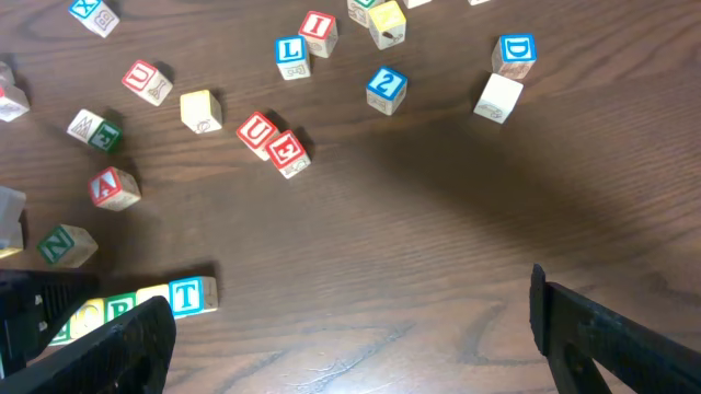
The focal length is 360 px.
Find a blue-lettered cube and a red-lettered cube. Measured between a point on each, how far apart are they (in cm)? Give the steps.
Blue-lettered cube: pixel (290, 45), depth ~ 36.0 cm
Red-lettered cube: pixel (286, 151), depth ~ 33.0 cm
Gap in the image plane ~ 11.2 cm
Depth gap = 36.0 - 33.0 = 3.0 cm
Straight-line distance = sqrt(gap in the image plane**2 + depth gap**2) = sqrt(11.2**2 + 3.0**2) = 11.6 cm
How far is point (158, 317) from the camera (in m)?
0.085
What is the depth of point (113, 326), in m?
0.072
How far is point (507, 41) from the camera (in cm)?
33.7
